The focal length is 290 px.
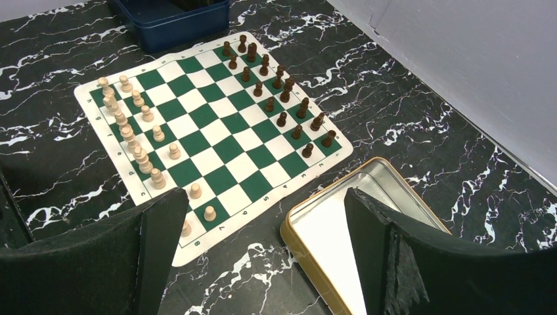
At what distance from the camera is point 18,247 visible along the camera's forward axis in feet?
1.10

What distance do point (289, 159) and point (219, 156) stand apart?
0.355 ft

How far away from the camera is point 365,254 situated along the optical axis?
4.58 inches

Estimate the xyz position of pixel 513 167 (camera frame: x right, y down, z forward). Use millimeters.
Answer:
(445, 14, 535)

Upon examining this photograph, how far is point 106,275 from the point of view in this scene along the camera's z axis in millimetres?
80

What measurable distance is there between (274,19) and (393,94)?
300 mm

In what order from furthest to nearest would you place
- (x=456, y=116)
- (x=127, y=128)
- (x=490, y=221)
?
(x=456, y=116)
(x=490, y=221)
(x=127, y=128)

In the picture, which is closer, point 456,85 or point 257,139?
point 257,139

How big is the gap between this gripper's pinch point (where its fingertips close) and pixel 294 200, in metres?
0.28

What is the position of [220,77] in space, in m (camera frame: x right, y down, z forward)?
(-0.105, -0.150, 0.510)

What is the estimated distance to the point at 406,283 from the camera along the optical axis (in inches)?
3.15

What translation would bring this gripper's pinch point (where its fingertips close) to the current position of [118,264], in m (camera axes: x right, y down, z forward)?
(-0.041, 0.014, -0.064)

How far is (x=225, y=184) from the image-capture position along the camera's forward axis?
41.4 cm

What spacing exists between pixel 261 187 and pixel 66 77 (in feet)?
1.20

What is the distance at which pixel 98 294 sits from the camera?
0.251 ft

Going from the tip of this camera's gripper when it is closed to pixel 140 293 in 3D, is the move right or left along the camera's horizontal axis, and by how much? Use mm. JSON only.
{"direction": "left", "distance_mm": 41}

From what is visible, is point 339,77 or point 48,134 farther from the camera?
point 339,77

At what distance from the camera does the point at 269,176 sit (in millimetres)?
432

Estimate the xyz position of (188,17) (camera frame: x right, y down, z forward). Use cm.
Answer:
(-15.9, -25.1, 49.6)

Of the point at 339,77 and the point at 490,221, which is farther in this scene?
the point at 339,77

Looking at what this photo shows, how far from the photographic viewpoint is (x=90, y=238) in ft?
0.26

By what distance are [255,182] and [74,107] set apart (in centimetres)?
30.1

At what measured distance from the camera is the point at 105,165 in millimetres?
398

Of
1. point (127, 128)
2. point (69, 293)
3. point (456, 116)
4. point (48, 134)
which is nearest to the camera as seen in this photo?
point (69, 293)

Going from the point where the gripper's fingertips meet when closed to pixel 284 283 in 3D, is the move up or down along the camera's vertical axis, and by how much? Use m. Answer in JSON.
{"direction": "down", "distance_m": 0.141}

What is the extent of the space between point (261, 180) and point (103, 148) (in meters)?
0.23

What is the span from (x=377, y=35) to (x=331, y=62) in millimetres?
160
